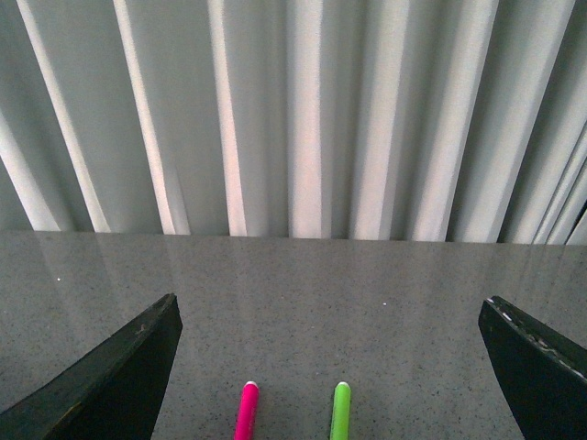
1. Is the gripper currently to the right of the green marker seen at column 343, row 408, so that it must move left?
no
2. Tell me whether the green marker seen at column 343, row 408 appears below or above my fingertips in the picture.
below
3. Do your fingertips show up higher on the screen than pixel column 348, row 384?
yes
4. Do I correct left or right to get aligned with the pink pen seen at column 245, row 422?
left
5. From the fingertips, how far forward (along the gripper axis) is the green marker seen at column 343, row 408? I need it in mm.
142 millimeters
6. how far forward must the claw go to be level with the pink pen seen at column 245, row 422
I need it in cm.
12.7 centimeters
